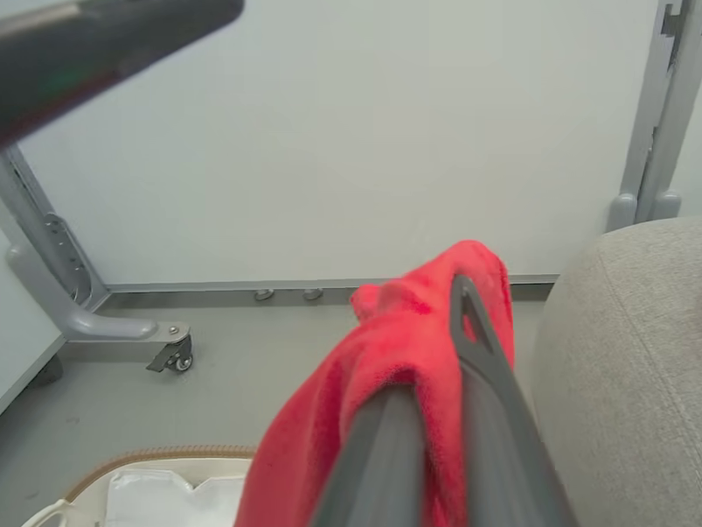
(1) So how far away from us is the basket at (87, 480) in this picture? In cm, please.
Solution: about 48.3 centimetres
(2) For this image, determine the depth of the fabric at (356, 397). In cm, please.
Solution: about 7.5 centimetres
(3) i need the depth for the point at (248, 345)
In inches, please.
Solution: about 32.4 inches
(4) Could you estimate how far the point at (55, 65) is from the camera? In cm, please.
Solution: about 9.0 centimetres
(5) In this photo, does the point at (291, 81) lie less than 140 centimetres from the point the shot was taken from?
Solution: yes
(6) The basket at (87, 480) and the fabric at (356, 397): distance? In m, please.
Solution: about 0.525 metres
